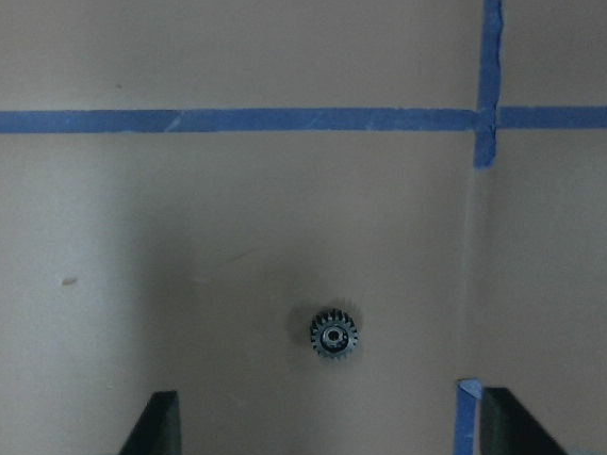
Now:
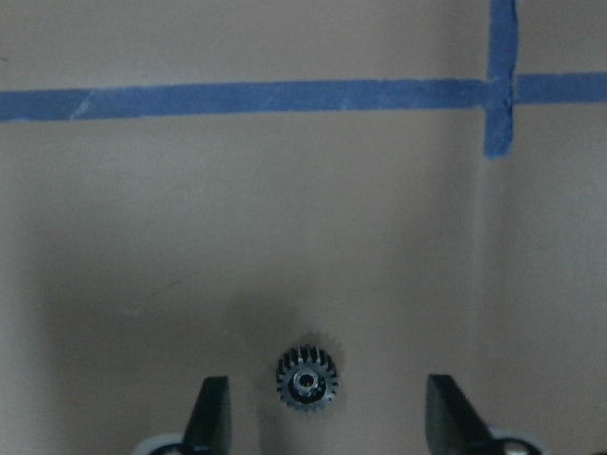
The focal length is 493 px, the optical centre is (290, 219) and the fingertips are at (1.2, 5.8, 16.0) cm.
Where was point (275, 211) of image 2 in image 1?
[314, 205]
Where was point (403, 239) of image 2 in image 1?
[410, 229]
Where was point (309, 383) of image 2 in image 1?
[335, 337]
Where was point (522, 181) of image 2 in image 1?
[502, 187]
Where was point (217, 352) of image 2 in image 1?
[266, 311]
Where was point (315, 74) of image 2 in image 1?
[348, 102]
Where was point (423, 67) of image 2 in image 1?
[429, 99]
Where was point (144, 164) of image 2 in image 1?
[217, 167]
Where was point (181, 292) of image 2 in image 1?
[241, 265]
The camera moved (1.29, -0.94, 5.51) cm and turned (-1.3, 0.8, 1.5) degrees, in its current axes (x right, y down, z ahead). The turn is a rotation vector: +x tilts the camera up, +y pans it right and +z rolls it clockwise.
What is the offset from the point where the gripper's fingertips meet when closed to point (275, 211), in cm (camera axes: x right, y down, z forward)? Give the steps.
Same point in image 1: (314, 205)
Lens distortion: small
Without the rotation = (314, 205) rotated by (1.3, -0.8, -1.5) degrees = (307, 193)
Parallax in x = 307 − 275 = 32 px
Pixels from centre = 307 − 290 = 17 px
Depth = (focal length × move right − pixels from centre × move ahead) / parallax = (493 × 1.29 − 17 × 5.51) / 32 = (635.97 − 93.67) / 32 = 542.3 / 32 = 16.9 cm
Right of the camera = (x − centre x) × depth / focal length = (275 − 290) × 16.9 / 493 = -0.5 cm
Down from the camera = (y − centre y) × depth / focal length = (211 − 219) × 16.9 / 493 = -0.3 cm
Offset = (right, down, depth) − fingertips = (-0.5, -0.3, 16.9) − (1.2, 5.8, 16.0) = (-1.7, -6.1, 0.9) cm
Would closing now pinch that exact spot? no
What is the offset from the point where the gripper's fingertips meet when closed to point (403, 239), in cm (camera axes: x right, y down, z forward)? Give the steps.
Same point in image 1: (410, 229)
Lens distortion: small
Without the rotation = (410, 229) rotated by (1.3, -0.8, -1.5) degrees = (403, 215)
Parallax in y = 215 − 239 = -24 px
Pixels from centre = 215 − 219 = -4 px
Depth = (focal length × move down − pixels from centre × move ahead) / parallax = (493 × (-0.94) − (-4) × 5.51) / (-24) = (-463.42 − (-22.04)) / (-24) = -441.38 / (-24) = 18.4 cm
Right of the camera = (x − centre x) × depth / focal length = (403 − 290) × 18.4 / 493 = 4.2 cm
Down from the camera = (y − centre y) × depth / focal length = (239 − 219) × 18.4 / 493 = 0.7 cm
Offset = (right, down, depth) − fingertips = (4.2, 0.7, 18.4) − (1.2, 5.8, 16.0) = (3.0, -5.1, 2.4) cm
Would closing now pinch that exact spot? no
